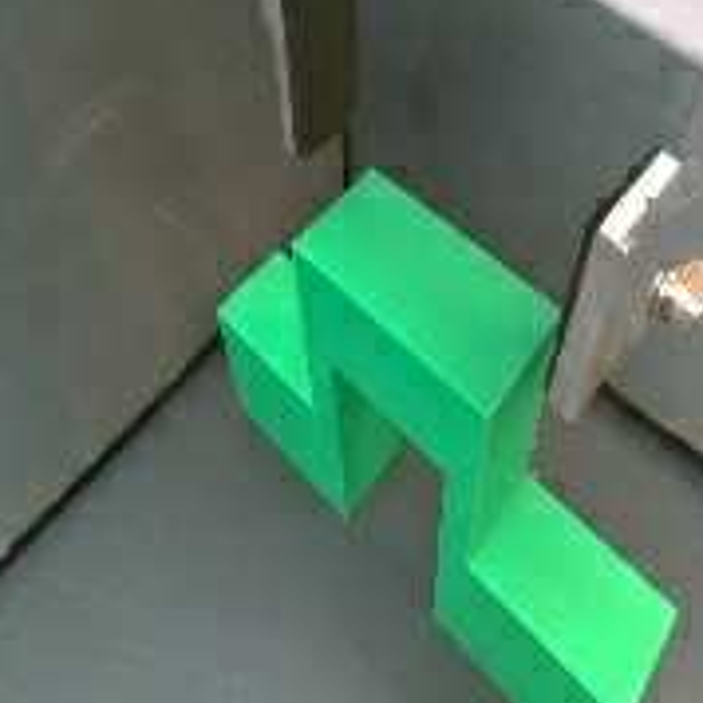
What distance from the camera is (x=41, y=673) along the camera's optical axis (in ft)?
0.689

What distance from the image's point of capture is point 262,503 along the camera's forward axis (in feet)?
0.773

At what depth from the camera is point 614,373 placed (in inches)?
9.39

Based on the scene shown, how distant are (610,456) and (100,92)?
224 millimetres

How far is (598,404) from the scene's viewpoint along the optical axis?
0.248m

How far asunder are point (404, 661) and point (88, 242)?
163 mm

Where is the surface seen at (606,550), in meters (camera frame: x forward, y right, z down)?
(0.171, 0.073, 0.043)

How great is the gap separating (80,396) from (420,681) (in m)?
0.145

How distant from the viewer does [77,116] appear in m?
0.238

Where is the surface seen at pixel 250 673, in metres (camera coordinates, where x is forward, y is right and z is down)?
(0.206, -0.033, 0.080)

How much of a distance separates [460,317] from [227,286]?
14.8 cm

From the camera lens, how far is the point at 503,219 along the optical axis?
264 mm

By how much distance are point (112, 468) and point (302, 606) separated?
0.288 feet

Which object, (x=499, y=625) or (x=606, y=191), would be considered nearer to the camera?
(x=499, y=625)

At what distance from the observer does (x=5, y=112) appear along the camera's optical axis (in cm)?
22.6

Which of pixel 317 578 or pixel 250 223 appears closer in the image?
pixel 317 578

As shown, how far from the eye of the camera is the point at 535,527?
176 mm

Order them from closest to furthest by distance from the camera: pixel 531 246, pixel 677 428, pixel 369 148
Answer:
pixel 677 428 < pixel 531 246 < pixel 369 148

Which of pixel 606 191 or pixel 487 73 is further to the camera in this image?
pixel 487 73

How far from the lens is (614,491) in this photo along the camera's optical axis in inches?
9.01

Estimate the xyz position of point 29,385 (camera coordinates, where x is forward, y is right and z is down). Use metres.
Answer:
(0.228, -0.114, 0.009)

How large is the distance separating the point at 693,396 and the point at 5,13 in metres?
0.271

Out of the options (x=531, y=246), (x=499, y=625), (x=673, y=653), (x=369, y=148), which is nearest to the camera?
(x=499, y=625)
